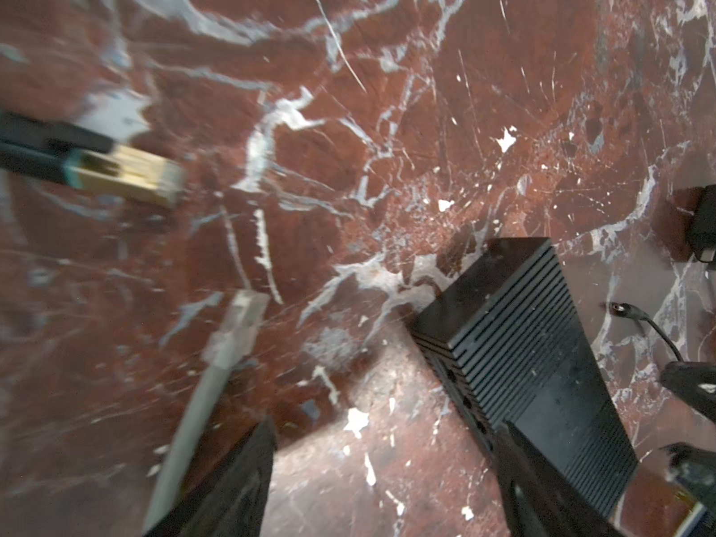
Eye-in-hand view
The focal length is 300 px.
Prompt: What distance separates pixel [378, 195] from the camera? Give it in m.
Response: about 0.124 metres

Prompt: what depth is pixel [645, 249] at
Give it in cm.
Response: about 19.5 centimetres

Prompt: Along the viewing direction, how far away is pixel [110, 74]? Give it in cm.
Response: about 9.4 centimetres

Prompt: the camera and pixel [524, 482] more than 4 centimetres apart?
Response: yes

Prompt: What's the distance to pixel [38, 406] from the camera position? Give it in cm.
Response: about 9.1 centimetres

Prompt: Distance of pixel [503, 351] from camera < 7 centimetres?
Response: no

